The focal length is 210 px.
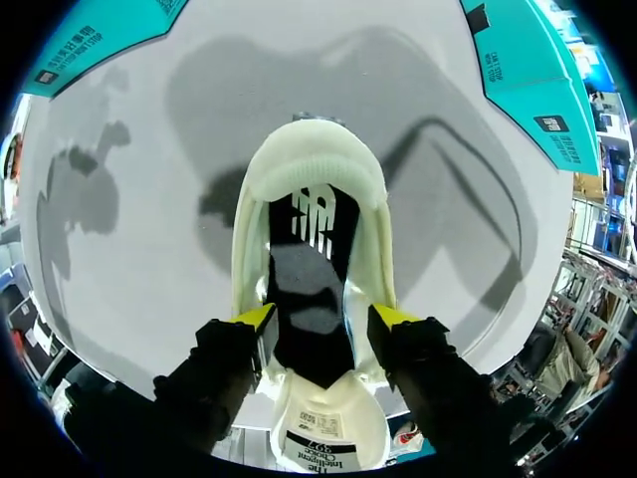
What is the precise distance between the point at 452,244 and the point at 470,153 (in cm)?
11.1

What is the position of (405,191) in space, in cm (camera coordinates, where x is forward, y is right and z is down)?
(18.9, 8.1, -3.7)

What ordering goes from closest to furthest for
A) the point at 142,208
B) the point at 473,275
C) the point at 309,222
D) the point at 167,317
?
the point at 309,222, the point at 142,208, the point at 167,317, the point at 473,275

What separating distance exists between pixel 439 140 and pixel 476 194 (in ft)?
0.279

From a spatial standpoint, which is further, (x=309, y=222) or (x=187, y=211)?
(x=187, y=211)

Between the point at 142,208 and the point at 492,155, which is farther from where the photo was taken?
the point at 492,155

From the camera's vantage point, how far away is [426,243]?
0.678 feet

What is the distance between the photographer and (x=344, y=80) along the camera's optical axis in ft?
0.513

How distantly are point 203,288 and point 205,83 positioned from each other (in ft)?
0.650

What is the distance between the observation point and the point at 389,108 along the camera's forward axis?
168 mm

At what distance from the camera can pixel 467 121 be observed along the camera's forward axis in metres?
0.181

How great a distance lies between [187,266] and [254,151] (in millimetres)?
126

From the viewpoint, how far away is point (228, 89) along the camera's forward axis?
0.470 feet

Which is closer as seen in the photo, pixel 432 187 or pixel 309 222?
pixel 309 222

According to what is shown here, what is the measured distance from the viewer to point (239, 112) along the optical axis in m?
0.151

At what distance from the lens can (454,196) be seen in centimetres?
19.9

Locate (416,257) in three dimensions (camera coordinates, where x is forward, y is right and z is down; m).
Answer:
(0.209, 0.102, 0.029)

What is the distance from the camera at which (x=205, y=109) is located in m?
0.144

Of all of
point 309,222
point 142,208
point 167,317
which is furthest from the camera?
point 167,317

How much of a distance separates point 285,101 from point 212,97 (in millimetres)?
68

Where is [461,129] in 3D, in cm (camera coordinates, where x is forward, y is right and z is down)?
(18.2, 16.1, -11.4)

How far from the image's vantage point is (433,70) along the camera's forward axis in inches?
6.36

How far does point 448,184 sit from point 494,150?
0.356ft
